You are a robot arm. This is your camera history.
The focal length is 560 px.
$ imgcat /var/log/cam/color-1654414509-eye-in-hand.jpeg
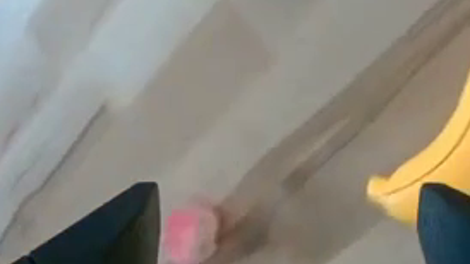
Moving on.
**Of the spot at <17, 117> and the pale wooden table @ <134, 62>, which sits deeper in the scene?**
spot at <17, 117>

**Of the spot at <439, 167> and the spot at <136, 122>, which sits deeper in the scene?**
spot at <136, 122>

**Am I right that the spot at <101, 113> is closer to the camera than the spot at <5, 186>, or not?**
Yes

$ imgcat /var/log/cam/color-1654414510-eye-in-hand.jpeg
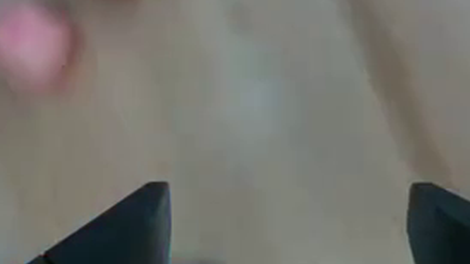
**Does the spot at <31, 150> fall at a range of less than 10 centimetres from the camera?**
No

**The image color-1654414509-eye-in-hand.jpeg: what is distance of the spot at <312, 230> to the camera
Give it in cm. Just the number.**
27.3

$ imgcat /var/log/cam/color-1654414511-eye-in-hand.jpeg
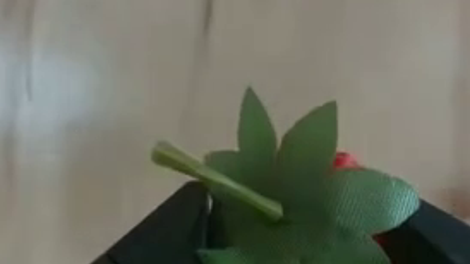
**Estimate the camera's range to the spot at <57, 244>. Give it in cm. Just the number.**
12.1

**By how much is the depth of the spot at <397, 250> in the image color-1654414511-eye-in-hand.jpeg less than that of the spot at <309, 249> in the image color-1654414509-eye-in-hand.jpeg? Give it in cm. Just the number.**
18.4

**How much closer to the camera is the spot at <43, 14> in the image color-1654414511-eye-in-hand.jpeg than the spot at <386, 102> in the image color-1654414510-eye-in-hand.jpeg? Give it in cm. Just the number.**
7.4

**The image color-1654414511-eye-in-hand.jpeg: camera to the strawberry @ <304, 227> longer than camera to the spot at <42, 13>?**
No

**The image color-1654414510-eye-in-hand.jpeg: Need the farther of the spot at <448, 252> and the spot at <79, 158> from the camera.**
spot at <79, 158>

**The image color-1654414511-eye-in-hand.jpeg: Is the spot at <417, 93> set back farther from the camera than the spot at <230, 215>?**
Yes

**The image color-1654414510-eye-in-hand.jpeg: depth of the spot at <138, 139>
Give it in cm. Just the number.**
20.5

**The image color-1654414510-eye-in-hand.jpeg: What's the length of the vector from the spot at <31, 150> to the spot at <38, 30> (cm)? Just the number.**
4.5

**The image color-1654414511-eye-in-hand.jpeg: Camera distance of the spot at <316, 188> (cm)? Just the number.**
9.2

